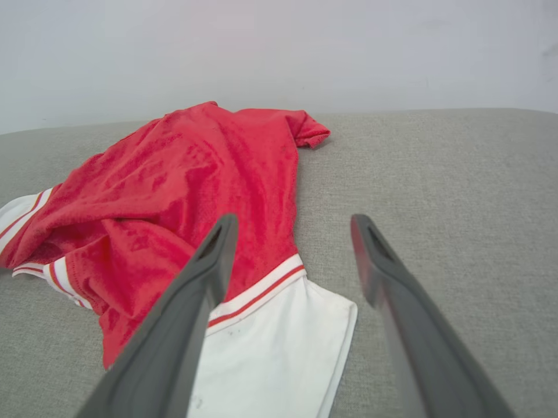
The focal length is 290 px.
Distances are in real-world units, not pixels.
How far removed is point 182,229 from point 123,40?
505mm

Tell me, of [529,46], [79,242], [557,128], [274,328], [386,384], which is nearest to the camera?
[386,384]

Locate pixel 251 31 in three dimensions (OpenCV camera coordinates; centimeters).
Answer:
(-5.0, -32.1, 50.6)

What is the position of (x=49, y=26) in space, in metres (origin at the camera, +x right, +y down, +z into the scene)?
(-0.460, -0.365, 0.556)

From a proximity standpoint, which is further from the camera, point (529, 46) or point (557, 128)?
point (529, 46)

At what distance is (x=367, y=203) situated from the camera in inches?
10.69

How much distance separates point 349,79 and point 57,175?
19.86 inches

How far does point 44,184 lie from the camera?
37.3 centimetres

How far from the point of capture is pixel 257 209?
0.897 ft

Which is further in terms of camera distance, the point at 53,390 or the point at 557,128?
the point at 557,128

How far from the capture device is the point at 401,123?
37.4cm

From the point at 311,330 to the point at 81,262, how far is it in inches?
7.15

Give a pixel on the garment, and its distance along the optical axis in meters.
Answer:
(174,191), 0.285 meters

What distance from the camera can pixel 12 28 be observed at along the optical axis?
569 mm

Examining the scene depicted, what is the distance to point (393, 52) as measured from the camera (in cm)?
49.3

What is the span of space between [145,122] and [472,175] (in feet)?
1.597

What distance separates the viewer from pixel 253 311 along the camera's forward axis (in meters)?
0.210

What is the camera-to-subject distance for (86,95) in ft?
2.162
